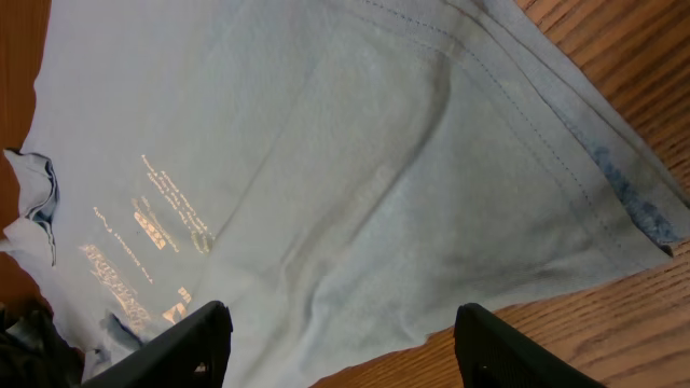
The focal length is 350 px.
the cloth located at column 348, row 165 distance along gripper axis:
11 cm
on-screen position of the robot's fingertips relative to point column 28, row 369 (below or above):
above
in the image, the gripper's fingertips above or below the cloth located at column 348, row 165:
below
